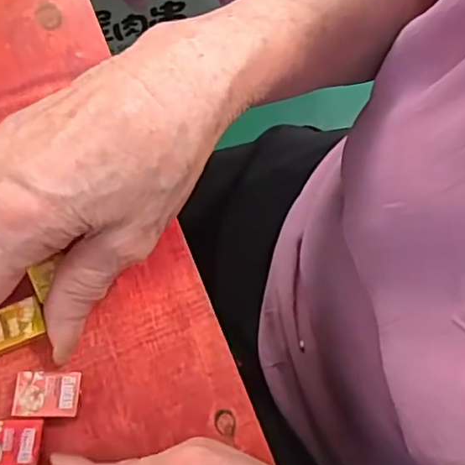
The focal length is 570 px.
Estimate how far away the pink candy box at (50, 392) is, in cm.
22.2
